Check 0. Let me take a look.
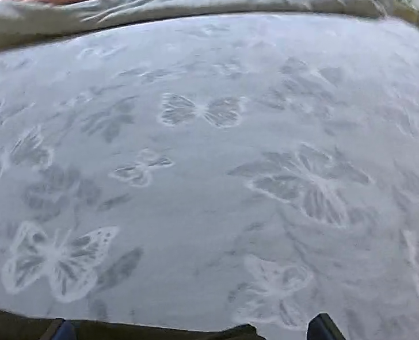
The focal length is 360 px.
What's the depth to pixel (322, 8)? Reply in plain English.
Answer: Approximately 1.022 m.
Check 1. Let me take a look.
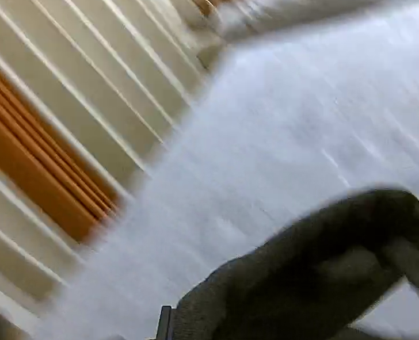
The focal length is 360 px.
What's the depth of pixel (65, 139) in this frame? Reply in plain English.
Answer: It's roughly 1.371 m from the lens.
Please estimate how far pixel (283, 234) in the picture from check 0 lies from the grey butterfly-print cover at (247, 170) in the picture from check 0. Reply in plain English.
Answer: 0.096 m or so.
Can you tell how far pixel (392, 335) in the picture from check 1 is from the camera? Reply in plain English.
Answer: Depth: 0.269 m.
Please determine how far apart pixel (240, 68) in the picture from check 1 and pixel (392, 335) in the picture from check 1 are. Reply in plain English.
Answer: Approximately 0.998 m.
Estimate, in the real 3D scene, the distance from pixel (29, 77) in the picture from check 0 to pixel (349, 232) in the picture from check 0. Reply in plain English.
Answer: Just about 0.695 m.
